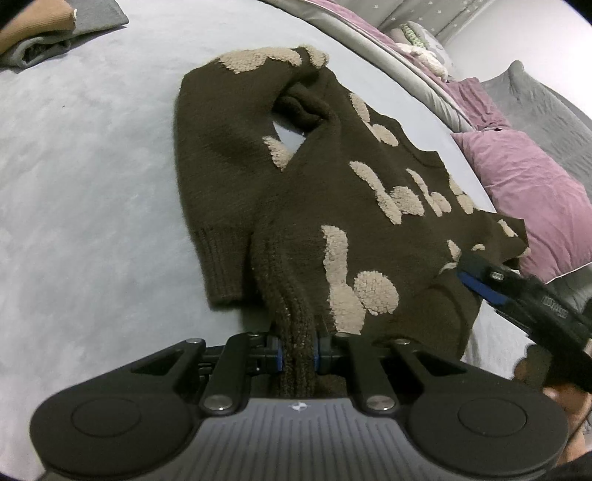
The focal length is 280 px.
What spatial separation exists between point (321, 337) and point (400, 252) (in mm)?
158

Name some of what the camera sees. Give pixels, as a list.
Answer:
- folded clothes [40,29]

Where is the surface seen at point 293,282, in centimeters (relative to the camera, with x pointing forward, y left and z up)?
(13.6, 0.2, -1.3)

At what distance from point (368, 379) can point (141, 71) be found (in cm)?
31.2

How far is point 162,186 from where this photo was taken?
16.4 cm

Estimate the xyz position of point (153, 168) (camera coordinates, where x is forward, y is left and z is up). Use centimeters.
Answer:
(16.5, 10.0, 6.0)

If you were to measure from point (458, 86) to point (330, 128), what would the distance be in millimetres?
1513

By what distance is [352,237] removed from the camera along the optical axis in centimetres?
20.9

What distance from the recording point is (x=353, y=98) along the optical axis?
1.115ft

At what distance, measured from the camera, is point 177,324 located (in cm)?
13.4

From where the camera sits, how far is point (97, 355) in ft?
0.336

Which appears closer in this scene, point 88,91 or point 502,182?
point 88,91

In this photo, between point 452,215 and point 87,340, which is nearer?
point 87,340

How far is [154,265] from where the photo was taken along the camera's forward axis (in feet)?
0.460

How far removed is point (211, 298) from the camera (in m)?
0.148

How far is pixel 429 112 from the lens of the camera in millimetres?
833

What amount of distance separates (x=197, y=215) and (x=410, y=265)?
0.186 m

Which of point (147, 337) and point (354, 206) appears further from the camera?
point (354, 206)
